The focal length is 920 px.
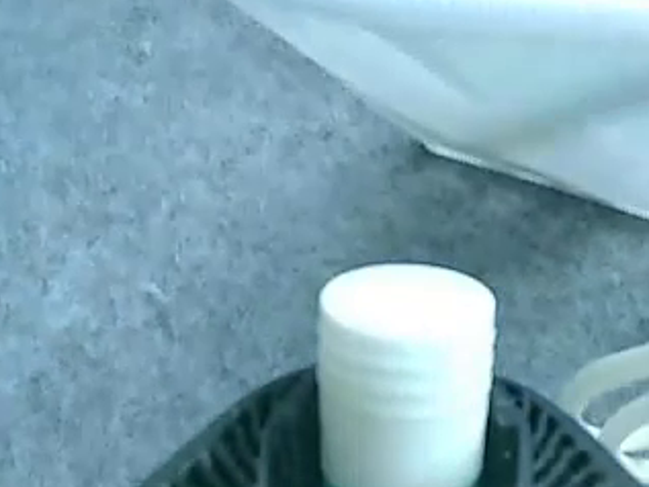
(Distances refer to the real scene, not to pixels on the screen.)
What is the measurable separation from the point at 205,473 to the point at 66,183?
0.261m

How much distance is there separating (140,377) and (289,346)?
46mm

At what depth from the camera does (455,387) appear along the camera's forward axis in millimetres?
105

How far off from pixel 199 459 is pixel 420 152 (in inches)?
9.26

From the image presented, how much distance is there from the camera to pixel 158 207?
0.334 meters

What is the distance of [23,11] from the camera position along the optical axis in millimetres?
408

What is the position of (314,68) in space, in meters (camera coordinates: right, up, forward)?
(-0.004, 0.068, 0.362)

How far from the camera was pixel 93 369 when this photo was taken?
30.1 cm

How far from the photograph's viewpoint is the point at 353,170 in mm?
329

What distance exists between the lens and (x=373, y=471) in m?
0.110

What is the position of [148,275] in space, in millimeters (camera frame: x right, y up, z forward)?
(-58, -10, 318)

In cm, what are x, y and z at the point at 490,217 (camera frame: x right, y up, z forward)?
(5.6, 0.9, 30.7)

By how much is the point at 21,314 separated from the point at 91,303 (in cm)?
2.3

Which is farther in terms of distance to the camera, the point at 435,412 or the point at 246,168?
the point at 246,168

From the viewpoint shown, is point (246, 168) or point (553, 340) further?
point (246, 168)

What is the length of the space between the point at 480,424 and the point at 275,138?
0.244 meters

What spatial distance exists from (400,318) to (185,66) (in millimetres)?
289

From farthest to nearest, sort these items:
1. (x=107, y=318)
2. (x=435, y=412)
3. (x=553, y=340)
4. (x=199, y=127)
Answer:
(x=199, y=127) > (x=107, y=318) > (x=553, y=340) > (x=435, y=412)

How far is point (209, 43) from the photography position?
379 millimetres

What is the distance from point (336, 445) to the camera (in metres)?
0.112

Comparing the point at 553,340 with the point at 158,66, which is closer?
the point at 553,340

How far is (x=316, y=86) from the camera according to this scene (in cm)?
35.6

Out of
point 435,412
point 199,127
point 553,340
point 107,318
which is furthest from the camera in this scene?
point 199,127
